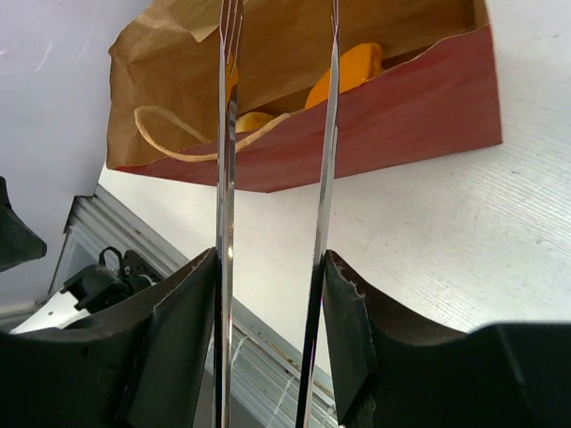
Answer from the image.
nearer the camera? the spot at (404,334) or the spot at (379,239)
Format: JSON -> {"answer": "spot at (404,334)"}
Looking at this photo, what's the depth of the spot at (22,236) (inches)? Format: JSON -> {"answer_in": 13.1}
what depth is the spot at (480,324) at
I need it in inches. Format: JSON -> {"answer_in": 16.3}
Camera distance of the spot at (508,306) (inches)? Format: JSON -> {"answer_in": 15.8}
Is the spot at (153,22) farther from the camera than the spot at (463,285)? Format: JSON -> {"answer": false}
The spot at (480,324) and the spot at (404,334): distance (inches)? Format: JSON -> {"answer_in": 16.4}
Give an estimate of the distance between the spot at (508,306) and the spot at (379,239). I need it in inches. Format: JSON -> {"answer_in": 6.3}
